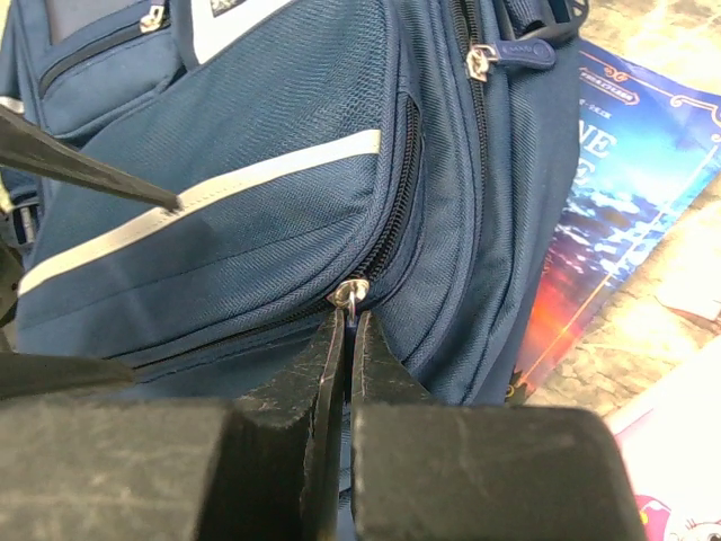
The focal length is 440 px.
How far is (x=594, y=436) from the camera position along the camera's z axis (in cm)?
3.2

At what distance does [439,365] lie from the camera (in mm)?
159

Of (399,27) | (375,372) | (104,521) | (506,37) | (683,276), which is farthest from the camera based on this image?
(683,276)

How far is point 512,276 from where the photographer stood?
0.163 m

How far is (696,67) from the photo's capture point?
0.880 ft

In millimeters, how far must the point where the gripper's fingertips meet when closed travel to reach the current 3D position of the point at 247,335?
38

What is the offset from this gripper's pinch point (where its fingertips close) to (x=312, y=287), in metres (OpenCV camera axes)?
(-0.012, -0.012, -0.012)

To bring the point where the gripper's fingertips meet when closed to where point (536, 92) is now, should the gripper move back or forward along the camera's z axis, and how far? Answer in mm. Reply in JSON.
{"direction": "forward", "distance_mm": 25}

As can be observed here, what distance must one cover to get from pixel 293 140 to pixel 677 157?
208 millimetres

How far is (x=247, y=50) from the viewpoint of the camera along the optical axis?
177 millimetres

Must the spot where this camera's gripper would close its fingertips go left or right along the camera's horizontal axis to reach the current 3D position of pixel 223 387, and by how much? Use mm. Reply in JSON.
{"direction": "left", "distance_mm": 49}

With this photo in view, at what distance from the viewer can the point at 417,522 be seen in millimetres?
29

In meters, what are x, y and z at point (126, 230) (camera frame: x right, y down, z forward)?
(-0.100, -0.016, 0.182)

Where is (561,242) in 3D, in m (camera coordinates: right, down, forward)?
(0.105, -0.014, 0.242)

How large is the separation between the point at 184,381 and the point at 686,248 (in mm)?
273

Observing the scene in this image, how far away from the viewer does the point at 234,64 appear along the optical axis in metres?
0.178

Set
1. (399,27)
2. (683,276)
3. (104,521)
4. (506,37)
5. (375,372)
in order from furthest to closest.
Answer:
(683,276) → (506,37) → (399,27) → (375,372) → (104,521)

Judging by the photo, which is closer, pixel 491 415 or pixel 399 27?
pixel 491 415

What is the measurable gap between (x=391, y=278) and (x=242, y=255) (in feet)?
0.174

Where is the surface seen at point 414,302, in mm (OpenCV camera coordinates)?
(15, 11, 147)

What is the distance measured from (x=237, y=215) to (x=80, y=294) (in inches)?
3.44

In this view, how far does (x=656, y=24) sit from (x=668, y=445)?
0.829ft

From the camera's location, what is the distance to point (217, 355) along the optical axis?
15.8 cm

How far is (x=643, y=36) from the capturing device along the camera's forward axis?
279 millimetres

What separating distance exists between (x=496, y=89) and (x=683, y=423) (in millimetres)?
183

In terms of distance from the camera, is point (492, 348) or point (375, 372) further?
point (492, 348)

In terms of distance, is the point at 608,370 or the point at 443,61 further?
the point at 608,370
